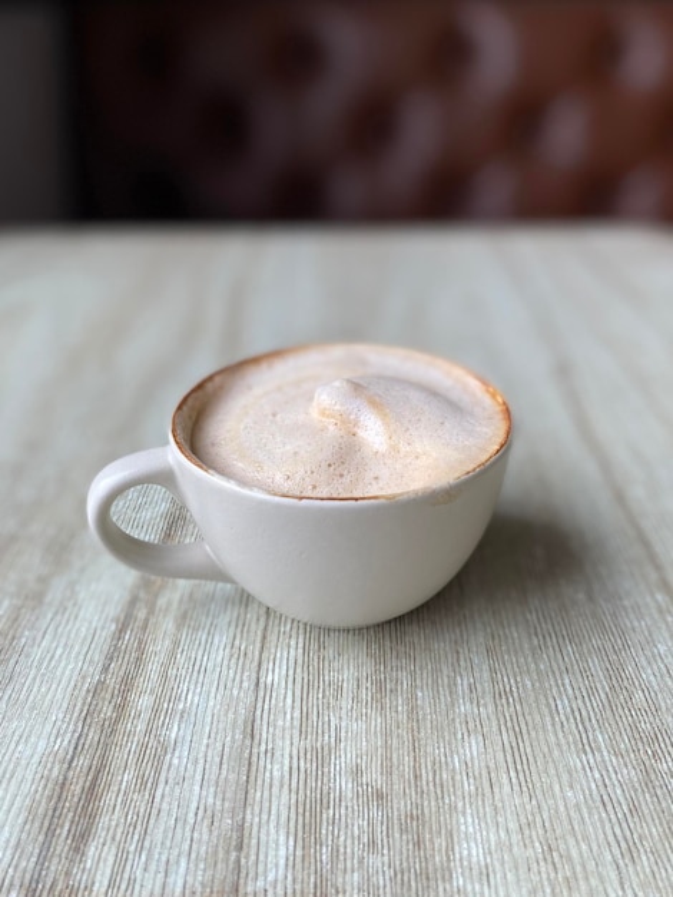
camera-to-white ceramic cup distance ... 38.1 cm
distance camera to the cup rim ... 37.6 cm
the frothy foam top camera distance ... 41.2 cm
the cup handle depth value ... 42.5 cm
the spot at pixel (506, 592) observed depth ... 44.3 cm
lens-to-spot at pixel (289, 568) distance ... 39.2 cm
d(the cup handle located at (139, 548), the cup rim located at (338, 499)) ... 8.3 cm
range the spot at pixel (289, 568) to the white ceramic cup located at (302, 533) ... 1.6 cm
